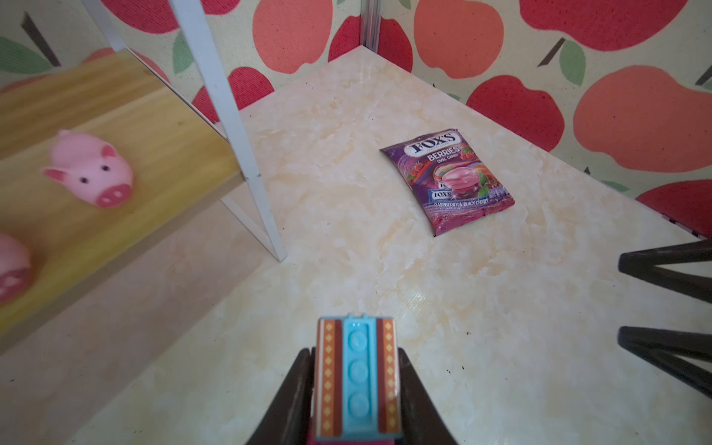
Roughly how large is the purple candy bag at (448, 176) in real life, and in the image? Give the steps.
Real size ≈ 14.8 cm
Edge pixels: (422, 135), (475, 219)
Size in the image = sqrt((475 - 422)^2 + (219 - 135)^2) = 99 px
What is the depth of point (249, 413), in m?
0.237
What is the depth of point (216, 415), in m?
0.234
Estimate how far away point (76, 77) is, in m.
0.214
